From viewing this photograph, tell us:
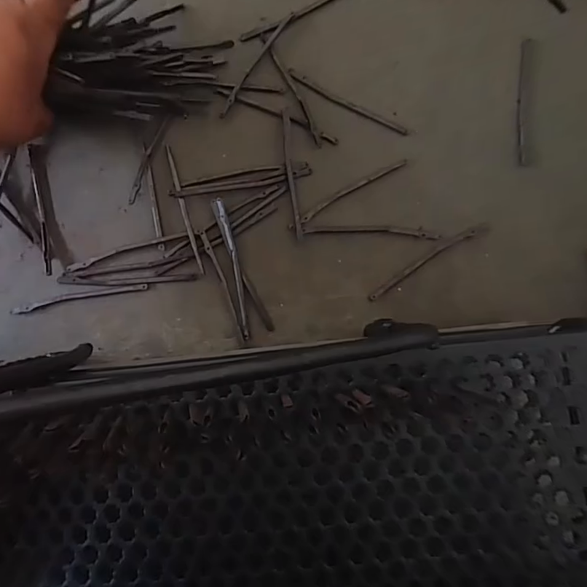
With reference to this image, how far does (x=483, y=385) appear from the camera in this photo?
23.7 centimetres

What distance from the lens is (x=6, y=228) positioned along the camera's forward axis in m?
0.288

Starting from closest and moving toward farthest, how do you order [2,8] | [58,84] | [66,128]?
[2,8], [58,84], [66,128]

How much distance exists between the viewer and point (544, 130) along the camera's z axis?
13.30 inches

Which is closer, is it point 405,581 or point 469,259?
point 405,581

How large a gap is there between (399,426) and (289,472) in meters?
0.058

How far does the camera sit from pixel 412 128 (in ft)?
1.082

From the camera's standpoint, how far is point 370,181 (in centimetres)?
32.4

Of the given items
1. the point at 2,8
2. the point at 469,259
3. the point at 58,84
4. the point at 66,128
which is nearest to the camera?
the point at 2,8

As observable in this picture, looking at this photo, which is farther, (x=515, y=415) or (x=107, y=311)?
(x=107, y=311)

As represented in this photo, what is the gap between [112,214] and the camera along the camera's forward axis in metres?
0.298

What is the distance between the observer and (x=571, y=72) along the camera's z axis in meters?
0.345

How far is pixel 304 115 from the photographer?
0.314m

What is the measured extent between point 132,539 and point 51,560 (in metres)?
0.042

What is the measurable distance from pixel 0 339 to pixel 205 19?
279 mm

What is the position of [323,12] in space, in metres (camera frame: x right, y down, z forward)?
(0.021, -0.214, 0.324)

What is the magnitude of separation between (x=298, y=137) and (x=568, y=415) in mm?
220

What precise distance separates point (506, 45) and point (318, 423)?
0.305m

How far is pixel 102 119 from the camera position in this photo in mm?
295

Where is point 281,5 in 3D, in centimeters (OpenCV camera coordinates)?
(-1.1, -21.9, 31.9)

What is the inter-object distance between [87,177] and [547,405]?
302 mm

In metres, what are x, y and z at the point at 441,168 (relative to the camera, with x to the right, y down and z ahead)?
(0.102, -0.093, 0.334)

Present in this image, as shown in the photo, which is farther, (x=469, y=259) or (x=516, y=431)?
(x=469, y=259)
